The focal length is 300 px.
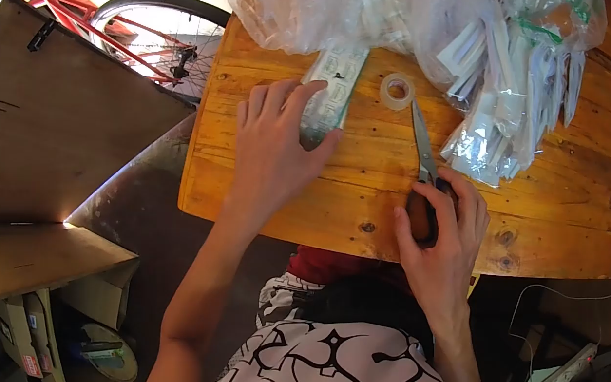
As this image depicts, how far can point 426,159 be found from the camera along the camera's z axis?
351mm

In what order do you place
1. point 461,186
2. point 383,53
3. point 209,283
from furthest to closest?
point 383,53, point 209,283, point 461,186

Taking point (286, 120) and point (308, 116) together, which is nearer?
point (286, 120)

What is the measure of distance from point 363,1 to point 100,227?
4.665 feet

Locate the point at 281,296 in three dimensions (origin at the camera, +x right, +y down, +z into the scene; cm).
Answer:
(-4.4, 19.1, 51.6)

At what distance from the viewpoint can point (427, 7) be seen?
270 mm

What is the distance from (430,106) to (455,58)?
0.258 ft

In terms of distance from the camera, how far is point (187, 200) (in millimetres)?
393

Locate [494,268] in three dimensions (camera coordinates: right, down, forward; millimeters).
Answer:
(257, 114, 344)

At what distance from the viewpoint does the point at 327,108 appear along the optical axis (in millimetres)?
364

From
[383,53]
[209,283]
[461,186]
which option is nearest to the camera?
[461,186]

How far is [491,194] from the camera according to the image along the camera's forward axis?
13.53 inches

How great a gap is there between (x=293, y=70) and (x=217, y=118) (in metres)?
0.124

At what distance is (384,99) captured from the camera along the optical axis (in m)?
0.359

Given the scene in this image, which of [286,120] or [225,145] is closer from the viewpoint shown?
[286,120]

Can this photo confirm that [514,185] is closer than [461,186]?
No

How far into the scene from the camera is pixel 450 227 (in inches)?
10.86

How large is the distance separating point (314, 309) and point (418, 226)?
0.743 ft

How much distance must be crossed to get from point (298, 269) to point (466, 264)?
308mm

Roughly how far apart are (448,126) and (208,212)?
1.111 feet

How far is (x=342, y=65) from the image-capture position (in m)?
0.359

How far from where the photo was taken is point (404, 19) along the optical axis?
12.52 inches

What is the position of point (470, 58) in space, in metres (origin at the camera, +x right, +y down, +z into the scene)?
(0.191, -0.151, 0.286)
